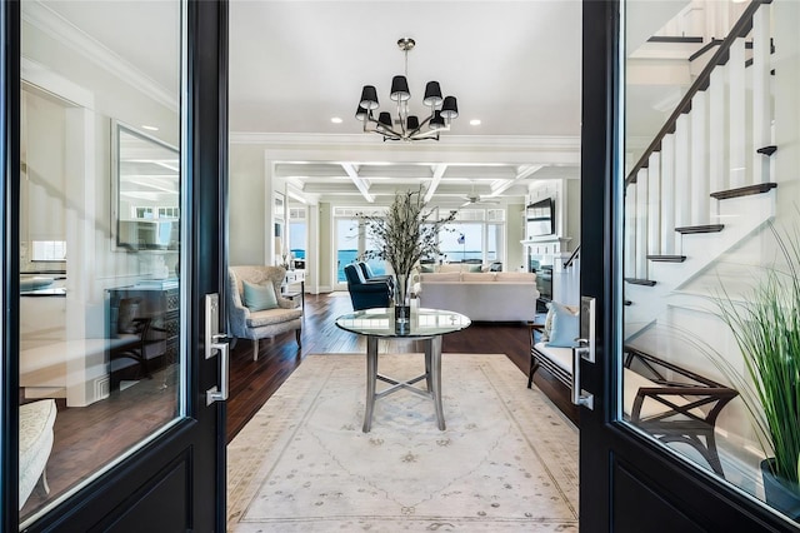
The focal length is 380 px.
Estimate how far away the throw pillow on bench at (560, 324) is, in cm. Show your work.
Edges: (558, 302), (558, 347)
Physical size ≈ 36.5 cm
Size in pixels = 347 - 302 = 45 px
Depth = focal length * physical size / size in pixels = 380 * 36.5 / 45 = 308.2 cm
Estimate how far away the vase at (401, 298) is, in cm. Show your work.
Edges: (402, 273), (402, 322)
Physical size ≈ 39.3 cm
Size in pixels = 322 - 273 = 49 px
Depth = focal length * physical size / size in pixels = 380 * 39.3 / 49 = 304.8 cm
